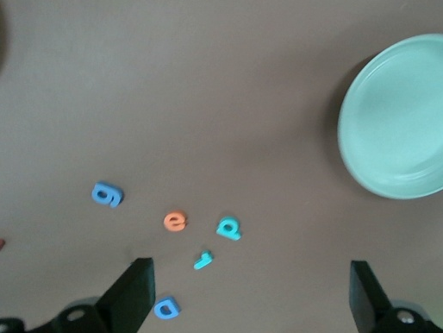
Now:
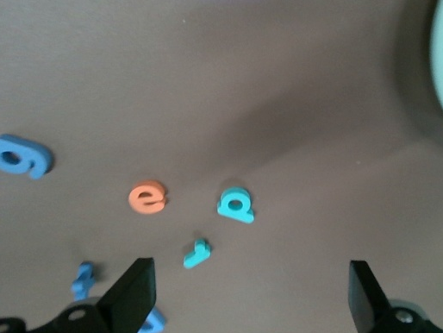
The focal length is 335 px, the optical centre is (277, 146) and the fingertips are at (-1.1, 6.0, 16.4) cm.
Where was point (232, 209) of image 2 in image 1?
[226, 230]
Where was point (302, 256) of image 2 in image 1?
[274, 266]
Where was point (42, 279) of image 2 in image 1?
[106, 273]
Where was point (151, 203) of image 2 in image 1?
[177, 224]
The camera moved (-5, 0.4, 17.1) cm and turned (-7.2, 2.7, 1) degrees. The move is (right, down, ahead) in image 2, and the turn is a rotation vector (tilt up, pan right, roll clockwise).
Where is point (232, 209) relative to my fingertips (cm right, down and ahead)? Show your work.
Match in image 1: (226, 230)
Lens distortion: small
With the camera's turn undone = (226, 230) rotated by (7.2, -2.7, -1) degrees = (212, 188)
Disparity in y = 188 - 209 = -21 px
Pixels from centre = 188 - 146 = 42 px
Depth = (focal length × move down - pixels from centre × move ahead) / disparity = (335 × 0.4 - 42 × 17.1) / (-21) = (134 - 718.2) / (-21) = -584.2 / (-21) = 27.8 cm
Right of the camera = (x - centre x) × depth / focal length = (232 - 277) × 27.8 / 335 = -3.7 cm
Down from the camera = (y - centre y) × depth / focal length = (209 - 146) × 27.8 / 335 = 5.2 cm
From the fingertips = (right, down, depth) - fingertips = (-3.7, 5.2, 27.8) - (-1.1, 6.0, 16.4) = (-2.6, -0.8, 11.4) cm
Would closing now pinch that exact spot? no
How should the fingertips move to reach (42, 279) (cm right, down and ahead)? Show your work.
Match in image 1: (106, 273)
Lens distortion: small
With the camera's turn undone = (106, 273) rotated by (7.2, -2.7, -1) degrees = (95, 232)
Disparity in x = 95 - 42 = 53 px
Pixels from centre = 95 - 277 = -182 px
Depth = (focal length × move right - pixels from centre × move ahead) / disparity = (335 × (-5) - (-182) × 17.1) / 53 = (-1675 - (-3112.2)) / 53 = 1437.2 / 53 = 27.1 cm
Right of the camera ≈ -19.3 cm
Down from the camera ≈ 10.9 cm
From the fingertips = (right, down, depth) - fingertips = (-19.3, 10.9, 27.1) - (-1.1, 6.0, 16.4) = (-18.2, 4.9, 10.7) cm
Would closing now pinch that exact spot? no
